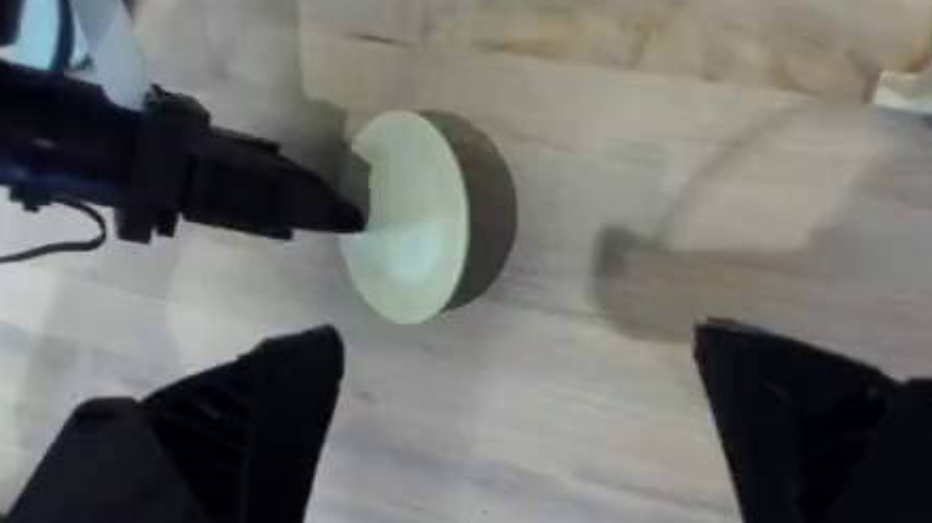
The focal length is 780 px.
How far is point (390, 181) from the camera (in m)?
0.420
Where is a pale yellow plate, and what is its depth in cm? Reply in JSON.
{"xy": [403, 257], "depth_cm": 41.8}
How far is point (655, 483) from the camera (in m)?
0.425
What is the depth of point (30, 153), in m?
0.342
